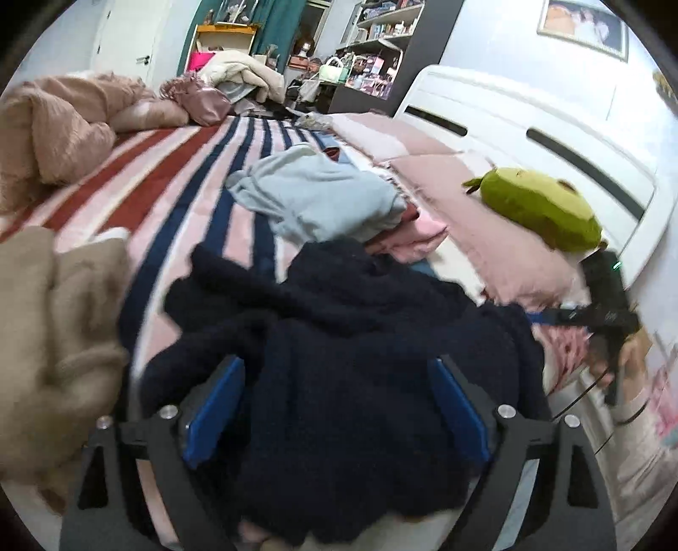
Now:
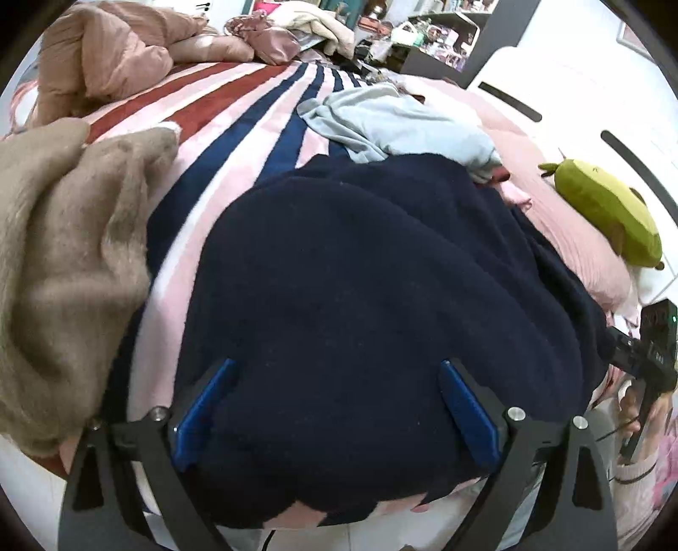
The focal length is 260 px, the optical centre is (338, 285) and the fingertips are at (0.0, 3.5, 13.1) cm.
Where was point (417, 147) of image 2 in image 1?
[325, 213]
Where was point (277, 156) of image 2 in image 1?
[208, 243]
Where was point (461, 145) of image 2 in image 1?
[364, 203]
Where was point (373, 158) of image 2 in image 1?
[288, 228]
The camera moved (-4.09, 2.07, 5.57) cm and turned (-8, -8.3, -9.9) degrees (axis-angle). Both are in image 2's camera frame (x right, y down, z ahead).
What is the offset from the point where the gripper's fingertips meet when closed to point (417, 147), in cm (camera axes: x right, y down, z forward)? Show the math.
Match in image 1: (325, 213)
Lens distortion: too large to triangulate
Depth by eye: about 24.9 cm
Right of the camera: about 8.8 cm
Down from the camera: about -15.3 cm
Offset = (right, down, depth) - fingertips = (8.8, -15.3, 24.9) - (0.0, 3.5, 13.1) = (8.8, -18.8, 11.8) cm
Between the fingers? no
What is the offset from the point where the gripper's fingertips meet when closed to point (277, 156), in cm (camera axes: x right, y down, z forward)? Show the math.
Match in image 1: (208, 243)
Lens distortion: too large to triangulate
Depth by eye: about 25.9 cm
Right of the camera: about -6.7 cm
Down from the camera: about -14.4 cm
Offset = (right, down, depth) - fingertips = (-6.7, -14.4, 25.9) - (0.0, 3.5, 13.1) = (-6.7, -17.9, 12.8) cm
Between the fingers? no
